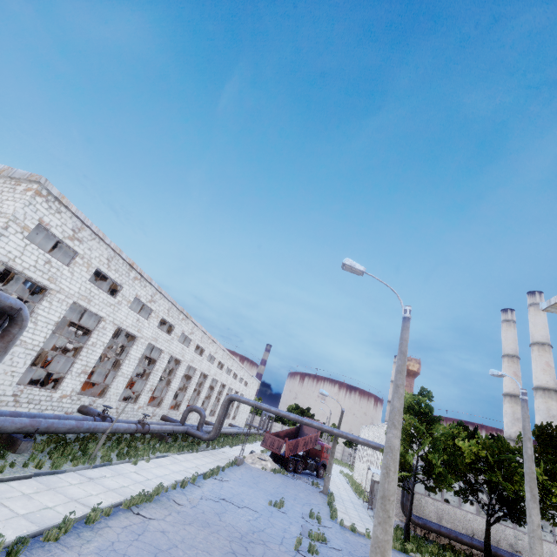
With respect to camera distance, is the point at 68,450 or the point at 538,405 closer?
the point at 68,450

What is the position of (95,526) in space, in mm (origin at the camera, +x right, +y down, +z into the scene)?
(-5633, 7613, 8562)

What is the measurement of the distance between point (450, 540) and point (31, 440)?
28.7m

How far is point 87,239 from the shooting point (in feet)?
56.9

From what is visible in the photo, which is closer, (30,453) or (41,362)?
(30,453)

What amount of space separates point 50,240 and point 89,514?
70.6ft

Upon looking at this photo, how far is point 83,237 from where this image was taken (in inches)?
670

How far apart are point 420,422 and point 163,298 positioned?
2372cm

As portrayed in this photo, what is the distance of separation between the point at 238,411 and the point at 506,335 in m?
51.0

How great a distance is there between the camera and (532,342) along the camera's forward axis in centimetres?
3981

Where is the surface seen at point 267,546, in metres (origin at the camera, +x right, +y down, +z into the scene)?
(-0.44, 10.83, 11.27)

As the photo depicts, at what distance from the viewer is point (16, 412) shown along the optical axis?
1236 cm

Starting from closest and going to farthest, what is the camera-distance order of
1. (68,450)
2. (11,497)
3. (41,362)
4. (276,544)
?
(11,497), (276,544), (68,450), (41,362)

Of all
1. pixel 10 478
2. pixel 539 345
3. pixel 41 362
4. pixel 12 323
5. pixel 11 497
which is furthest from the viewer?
pixel 539 345

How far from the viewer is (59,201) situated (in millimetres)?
15188

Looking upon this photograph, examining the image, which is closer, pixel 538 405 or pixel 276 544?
pixel 276 544

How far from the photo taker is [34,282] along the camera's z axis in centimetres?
1509

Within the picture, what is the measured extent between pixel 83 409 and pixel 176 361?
12918 mm

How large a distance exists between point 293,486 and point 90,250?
24.8 meters

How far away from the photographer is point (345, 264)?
1020 centimetres

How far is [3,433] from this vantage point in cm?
1103

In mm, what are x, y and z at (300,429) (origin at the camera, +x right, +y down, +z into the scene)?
(2846, 19366, 35719)

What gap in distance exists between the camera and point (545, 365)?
122ft
